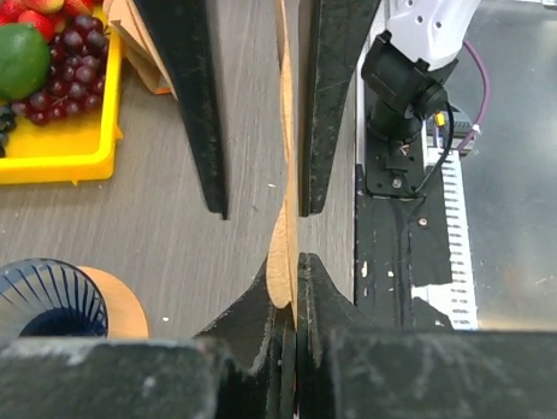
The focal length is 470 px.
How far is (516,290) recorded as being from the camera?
1.642 ft

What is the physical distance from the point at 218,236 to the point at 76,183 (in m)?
0.17

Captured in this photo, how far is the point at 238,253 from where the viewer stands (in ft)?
1.69

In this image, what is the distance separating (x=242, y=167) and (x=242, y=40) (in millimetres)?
201

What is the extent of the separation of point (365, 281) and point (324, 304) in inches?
16.49

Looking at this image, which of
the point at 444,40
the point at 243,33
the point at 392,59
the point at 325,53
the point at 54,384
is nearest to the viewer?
the point at 54,384

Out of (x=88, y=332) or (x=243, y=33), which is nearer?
(x=88, y=332)

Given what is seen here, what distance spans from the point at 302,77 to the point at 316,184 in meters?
0.03

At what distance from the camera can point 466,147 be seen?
57.6cm

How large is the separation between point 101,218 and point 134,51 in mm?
198

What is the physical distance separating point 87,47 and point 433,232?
1.492ft

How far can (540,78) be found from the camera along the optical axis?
2.057ft

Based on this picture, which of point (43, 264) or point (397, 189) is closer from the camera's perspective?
point (43, 264)

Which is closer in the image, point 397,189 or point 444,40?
point 444,40

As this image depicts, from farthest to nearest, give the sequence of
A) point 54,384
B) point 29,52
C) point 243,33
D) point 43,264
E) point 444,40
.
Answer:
point 243,33
point 29,52
point 444,40
point 43,264
point 54,384

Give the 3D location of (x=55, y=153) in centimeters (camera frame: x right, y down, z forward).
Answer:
(-25.8, -6.5, 55.8)

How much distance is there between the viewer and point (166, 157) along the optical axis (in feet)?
1.85

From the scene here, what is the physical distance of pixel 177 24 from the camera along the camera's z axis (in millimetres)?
98

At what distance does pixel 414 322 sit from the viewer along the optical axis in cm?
48.4

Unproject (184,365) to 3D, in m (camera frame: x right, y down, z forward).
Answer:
(-0.007, 0.011, 0.034)

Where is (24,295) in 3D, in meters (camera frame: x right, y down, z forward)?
(-0.168, 0.057, 0.321)

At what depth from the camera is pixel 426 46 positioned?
1.389 feet

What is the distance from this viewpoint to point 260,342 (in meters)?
0.08
